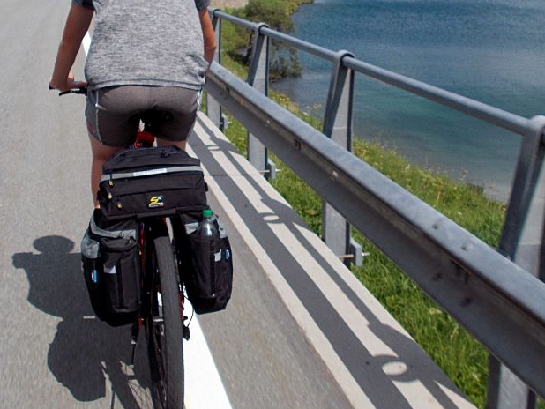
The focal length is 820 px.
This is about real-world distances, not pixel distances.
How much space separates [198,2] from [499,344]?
6.56 ft

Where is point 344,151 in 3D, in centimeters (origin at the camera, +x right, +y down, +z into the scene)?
(35, -26, 397)

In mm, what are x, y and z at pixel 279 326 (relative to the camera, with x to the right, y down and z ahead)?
(35, 562, 3816)

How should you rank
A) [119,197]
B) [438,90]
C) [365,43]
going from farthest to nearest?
[365,43], [438,90], [119,197]

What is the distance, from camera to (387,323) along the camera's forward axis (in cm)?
383

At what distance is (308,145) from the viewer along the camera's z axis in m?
4.38

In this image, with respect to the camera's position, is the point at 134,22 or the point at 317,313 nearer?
the point at 134,22

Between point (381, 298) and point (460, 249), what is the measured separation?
1742 millimetres

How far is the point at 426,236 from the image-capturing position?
302cm

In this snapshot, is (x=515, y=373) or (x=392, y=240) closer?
(x=515, y=373)

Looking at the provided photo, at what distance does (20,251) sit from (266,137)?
5.66 feet

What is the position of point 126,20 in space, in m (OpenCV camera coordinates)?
(-0.58, -0.73, 3.19)

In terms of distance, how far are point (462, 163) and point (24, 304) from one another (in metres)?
11.5

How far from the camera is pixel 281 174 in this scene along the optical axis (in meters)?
7.18

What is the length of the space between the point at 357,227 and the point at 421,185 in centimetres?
543

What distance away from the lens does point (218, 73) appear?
6599 mm

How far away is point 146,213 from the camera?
115 inches

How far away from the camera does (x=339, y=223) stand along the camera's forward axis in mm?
4876

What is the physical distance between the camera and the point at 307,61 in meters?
28.1

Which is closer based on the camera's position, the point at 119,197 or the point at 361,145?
the point at 119,197

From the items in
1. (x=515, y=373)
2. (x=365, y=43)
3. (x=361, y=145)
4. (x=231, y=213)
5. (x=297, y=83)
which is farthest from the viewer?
(x=365, y=43)

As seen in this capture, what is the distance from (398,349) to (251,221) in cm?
194

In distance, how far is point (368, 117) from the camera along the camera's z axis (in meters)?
17.3
